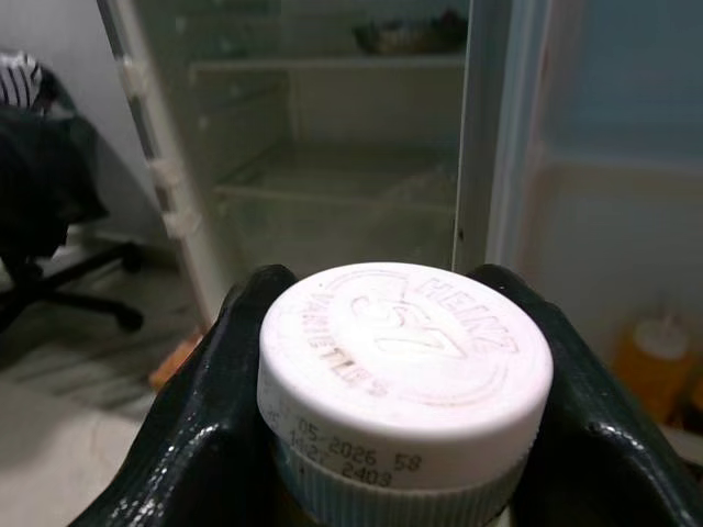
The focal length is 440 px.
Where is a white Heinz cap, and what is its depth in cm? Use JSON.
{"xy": [403, 352], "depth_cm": 5.8}
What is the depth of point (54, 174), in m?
0.888
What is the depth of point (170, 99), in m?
0.586
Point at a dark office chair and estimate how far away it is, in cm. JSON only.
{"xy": [43, 219], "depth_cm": 88.4}
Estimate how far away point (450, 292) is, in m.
0.069
